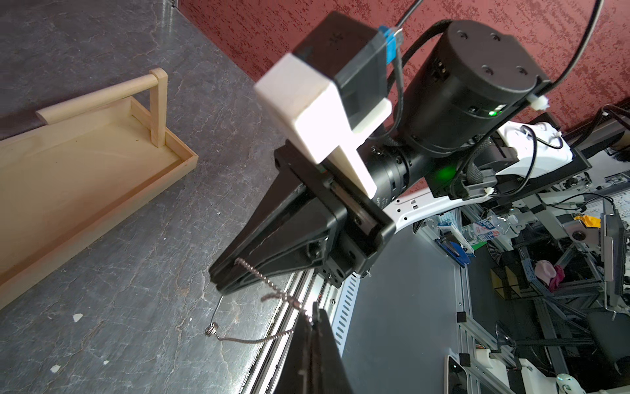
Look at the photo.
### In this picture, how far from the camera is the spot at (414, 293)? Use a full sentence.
The camera sees the spot at (414, 293) at a depth of 62.8 cm.

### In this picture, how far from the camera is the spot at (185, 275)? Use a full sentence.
The camera sees the spot at (185, 275) at a depth of 35.6 cm.

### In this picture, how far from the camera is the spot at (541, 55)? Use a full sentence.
The camera sees the spot at (541, 55) at a depth of 44.7 cm.

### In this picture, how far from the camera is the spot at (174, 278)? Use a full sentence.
The camera sees the spot at (174, 278) at a depth of 34.6 cm.

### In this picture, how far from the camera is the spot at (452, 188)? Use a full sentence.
The camera sees the spot at (452, 188) at a depth of 20.8 cm.

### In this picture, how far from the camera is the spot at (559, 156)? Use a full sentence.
The camera sees the spot at (559, 156) at a depth of 29.5 cm.

